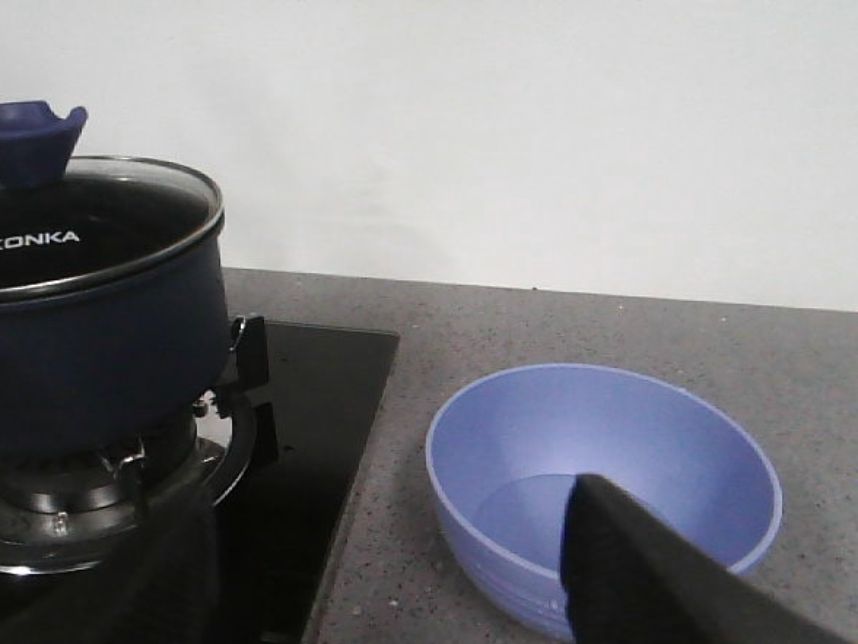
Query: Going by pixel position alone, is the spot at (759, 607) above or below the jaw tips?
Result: Below
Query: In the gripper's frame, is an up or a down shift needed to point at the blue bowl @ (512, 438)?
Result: down
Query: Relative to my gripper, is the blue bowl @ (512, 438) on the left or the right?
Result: right
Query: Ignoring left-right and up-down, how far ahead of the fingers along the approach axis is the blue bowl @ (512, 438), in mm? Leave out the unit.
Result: 237
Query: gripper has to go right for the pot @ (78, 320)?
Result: Nope
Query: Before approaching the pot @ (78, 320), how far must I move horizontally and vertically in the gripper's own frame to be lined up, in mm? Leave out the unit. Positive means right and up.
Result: [-128, -27]
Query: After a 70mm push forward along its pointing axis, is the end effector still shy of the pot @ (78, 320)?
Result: Yep
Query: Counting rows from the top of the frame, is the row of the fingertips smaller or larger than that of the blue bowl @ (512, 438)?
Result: Larger
